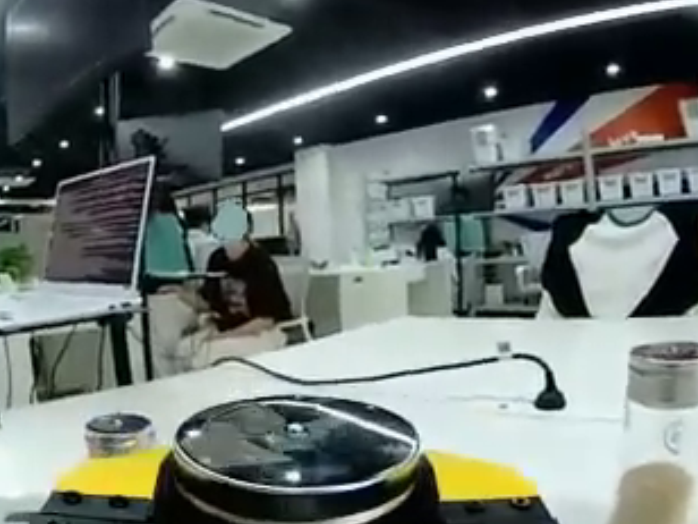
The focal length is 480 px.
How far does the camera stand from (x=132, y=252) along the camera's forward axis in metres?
0.718

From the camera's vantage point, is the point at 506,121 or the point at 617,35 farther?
the point at 506,121

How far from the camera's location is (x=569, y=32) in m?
4.006

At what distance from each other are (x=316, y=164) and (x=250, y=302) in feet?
12.292

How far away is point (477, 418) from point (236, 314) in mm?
1940

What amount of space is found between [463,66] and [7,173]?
5694 millimetres

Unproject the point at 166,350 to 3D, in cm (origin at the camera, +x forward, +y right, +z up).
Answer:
(212.2, -85.4, -42.7)

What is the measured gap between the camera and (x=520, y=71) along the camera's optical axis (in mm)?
4962

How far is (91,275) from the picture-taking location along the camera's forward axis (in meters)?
0.769

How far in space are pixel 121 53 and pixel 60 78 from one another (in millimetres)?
214

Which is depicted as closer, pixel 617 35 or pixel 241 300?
pixel 241 300

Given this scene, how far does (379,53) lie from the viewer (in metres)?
4.352

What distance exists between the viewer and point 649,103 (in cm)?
426.4

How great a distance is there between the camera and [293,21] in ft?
11.676

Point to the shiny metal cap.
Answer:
[295, 461]

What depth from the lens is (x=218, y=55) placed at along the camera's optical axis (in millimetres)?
3399

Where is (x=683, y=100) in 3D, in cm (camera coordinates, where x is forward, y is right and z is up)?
(381.8, 348.2, 156.4)

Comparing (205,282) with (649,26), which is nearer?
(205,282)
